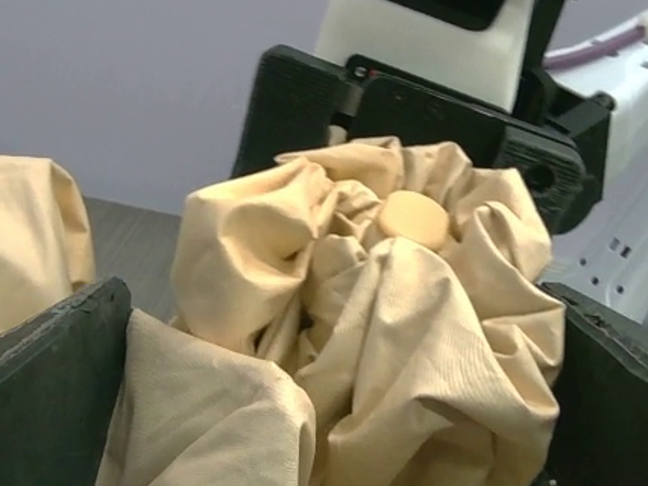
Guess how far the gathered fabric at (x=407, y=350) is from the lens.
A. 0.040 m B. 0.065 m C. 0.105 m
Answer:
C
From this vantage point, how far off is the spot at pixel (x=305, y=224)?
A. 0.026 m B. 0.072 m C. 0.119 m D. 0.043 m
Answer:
C
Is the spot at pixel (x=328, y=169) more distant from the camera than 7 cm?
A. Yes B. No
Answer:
A
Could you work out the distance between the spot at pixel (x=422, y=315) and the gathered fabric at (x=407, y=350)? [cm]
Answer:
0.6 cm.
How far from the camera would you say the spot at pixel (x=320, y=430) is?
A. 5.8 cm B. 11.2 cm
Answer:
B
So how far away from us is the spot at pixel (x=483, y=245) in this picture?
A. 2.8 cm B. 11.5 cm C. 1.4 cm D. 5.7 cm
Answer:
B
